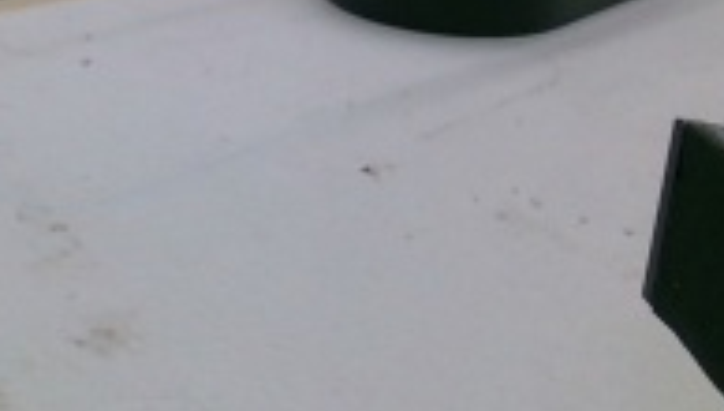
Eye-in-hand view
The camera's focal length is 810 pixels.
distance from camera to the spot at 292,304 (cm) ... 23.6
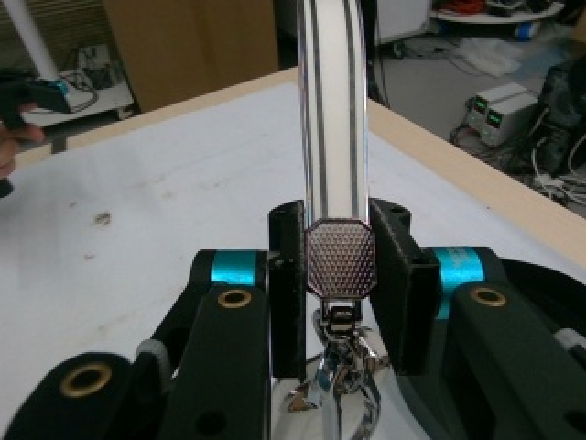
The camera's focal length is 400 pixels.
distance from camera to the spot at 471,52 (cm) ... 232.3
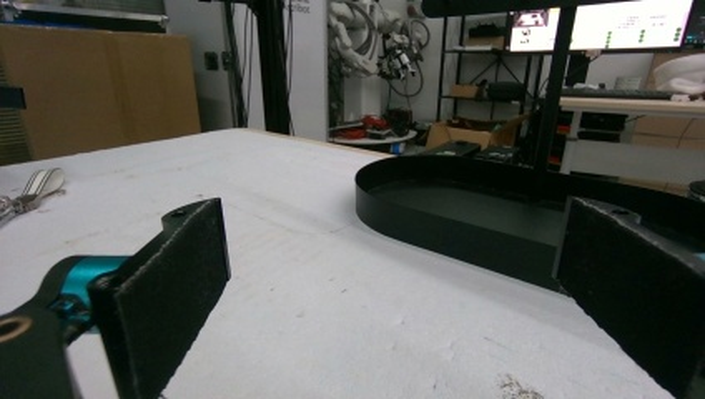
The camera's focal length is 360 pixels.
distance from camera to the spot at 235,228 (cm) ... 30.3
